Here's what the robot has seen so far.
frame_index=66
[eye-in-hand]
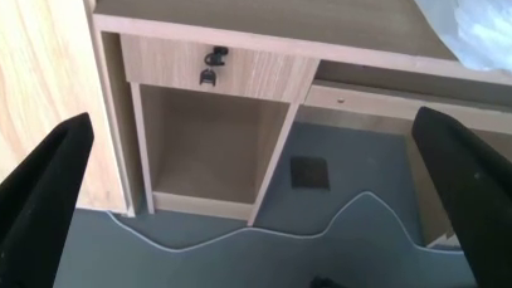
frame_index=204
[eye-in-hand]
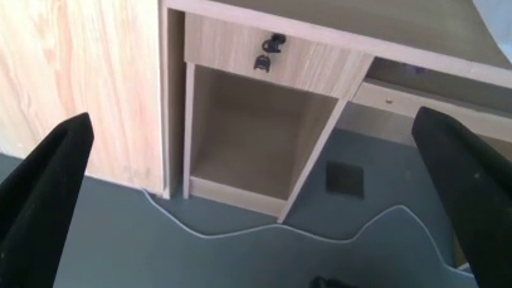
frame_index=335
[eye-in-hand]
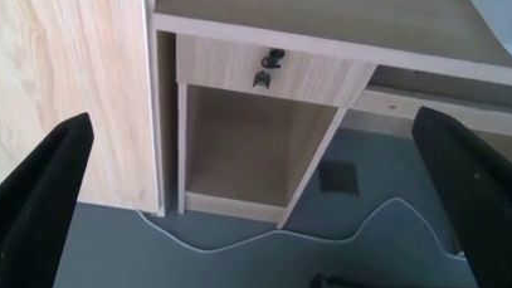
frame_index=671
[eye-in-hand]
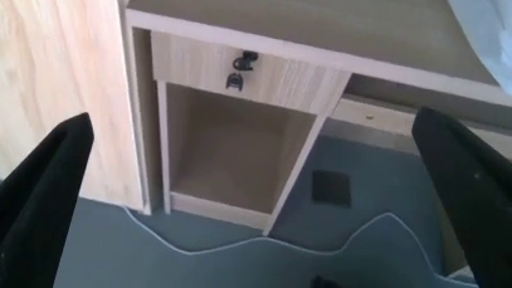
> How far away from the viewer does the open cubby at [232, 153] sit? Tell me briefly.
113.7 cm from the camera.
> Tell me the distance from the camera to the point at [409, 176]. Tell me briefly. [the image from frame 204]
About 135.9 cm from the camera.
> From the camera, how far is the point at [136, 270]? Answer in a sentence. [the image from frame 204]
That's 105.3 cm.
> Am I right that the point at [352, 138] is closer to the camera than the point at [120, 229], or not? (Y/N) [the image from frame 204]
N.
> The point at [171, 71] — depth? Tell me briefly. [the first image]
Maybe 64.6 cm.
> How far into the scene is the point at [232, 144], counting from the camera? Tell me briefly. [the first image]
Somewhere near 116.2 cm.
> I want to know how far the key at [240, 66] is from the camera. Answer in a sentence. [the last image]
I'd estimate 60.4 cm.
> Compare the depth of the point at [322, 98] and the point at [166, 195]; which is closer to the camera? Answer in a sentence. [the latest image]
That's the point at [322, 98].
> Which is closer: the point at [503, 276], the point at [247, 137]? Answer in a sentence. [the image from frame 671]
The nearer one is the point at [503, 276].
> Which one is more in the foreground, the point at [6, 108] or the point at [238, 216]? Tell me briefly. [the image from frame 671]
The point at [6, 108], it seems.
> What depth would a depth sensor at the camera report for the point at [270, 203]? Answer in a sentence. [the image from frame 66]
It's about 122.3 cm away.
